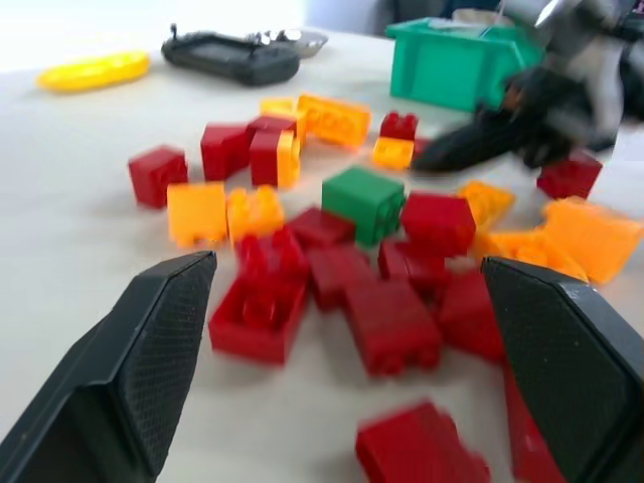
**Question:** distance camera the spot at pixel (488, 54)
[cm] Leave out the unit.
**Answer:** 44.6

**Question:** How much greater is the camera distance to the spot at pixel (494, 224) than to the spot at pixel (574, 63) (cm)? Leave out the unit.
**Answer:** 5.7

**Question:** For this image, determine the depth of the spot at pixel (384, 377). [cm] Leave out the unit.
**Answer:** 17.6

**Question:** How far do you reckon the spot at pixel (616, 245) is from the spot at pixel (396, 160) (cm)? Leave out the unit.
**Answer:** 17.2

**Question:** Give me the range from the camera to the spot at pixel (616, 245). [cm] Leave out the unit.
**Answer:** 21.2

**Question:** How far away from the viewer does the spot at pixel (396, 160) sit (cm)? Leave out the unit.
**Answer:** 33.6

**Question:** Find the depth of the spot at pixel (431, 427). [cm] Leave out the unit.
**Answer:** 13.7

